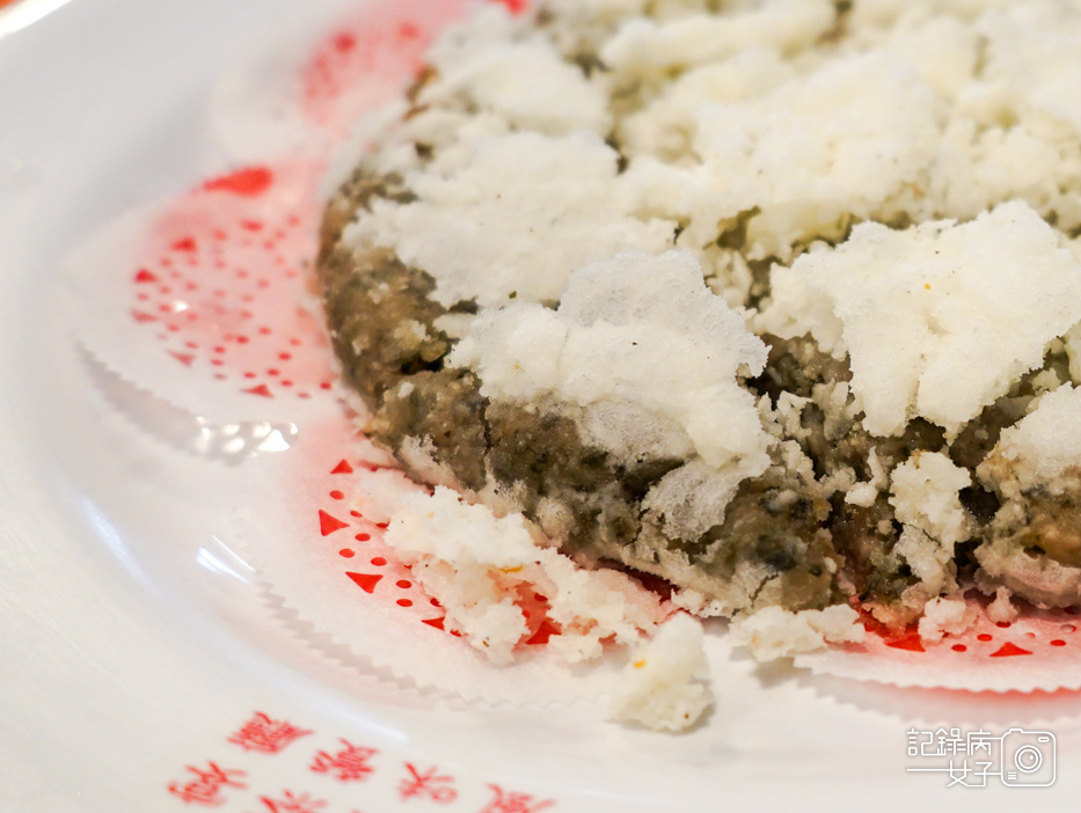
Question: i need the depth for the white crumb located at (505,568)
(A) 7.5 inches (B) 34.7 inches (C) 16.2 inches (D) 3.5 inches
Answer: (A)

Question: Estimate the distance from the camera to the crumb on doily located at (665,679).
(A) 32.9 inches (B) 7.2 inches (C) 3.4 inches (D) 15.4 inches
Answer: (B)

Question: pixel (312,683) further than 10 inches from cam
(A) No (B) Yes
Answer: (A)

Question: The white crumb located at (505,568) to the crumb on doily located at (665,679), how far?
(A) 0.5 inches (B) 4.0 inches (C) 2.0 inches (D) 1.0 inches
Answer: (D)

Question: Out of pixel (1073,109) and pixel (970,502), which is closer in?
(A) pixel (970,502) (B) pixel (1073,109)
Answer: (A)

